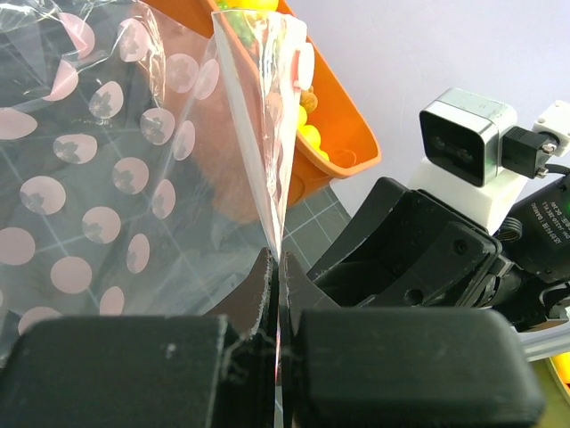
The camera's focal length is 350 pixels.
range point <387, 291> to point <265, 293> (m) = 0.102
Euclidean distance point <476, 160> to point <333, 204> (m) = 0.568
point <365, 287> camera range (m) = 0.211
